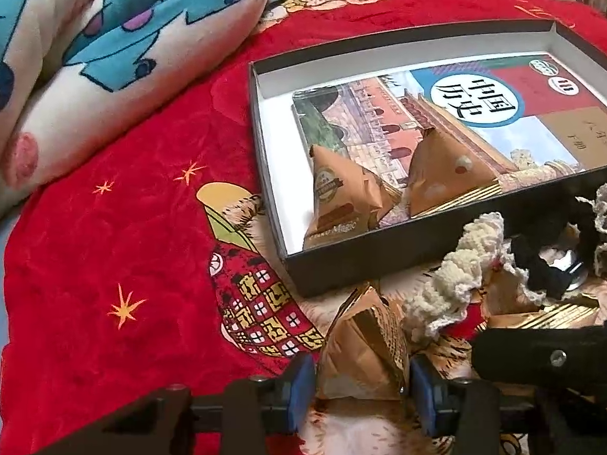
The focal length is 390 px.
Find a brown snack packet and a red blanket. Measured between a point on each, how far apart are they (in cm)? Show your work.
Brown snack packet: at (364, 358), depth ≈ 13.9 cm
Red blanket: at (113, 313), depth ≈ 20.0 cm
Gap in the image plane ≈ 14.9 cm
Depth gap = 20.0 − 13.9 = 6.1 cm
Distance = √(gap in the image plane² + depth gap²) = √(14.9² + 6.1²) = 16.1 cm
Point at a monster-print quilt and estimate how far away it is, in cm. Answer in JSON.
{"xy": [73, 34], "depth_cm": 27.2}
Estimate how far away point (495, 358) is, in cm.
12.3
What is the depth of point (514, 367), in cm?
11.3
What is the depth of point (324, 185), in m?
0.201
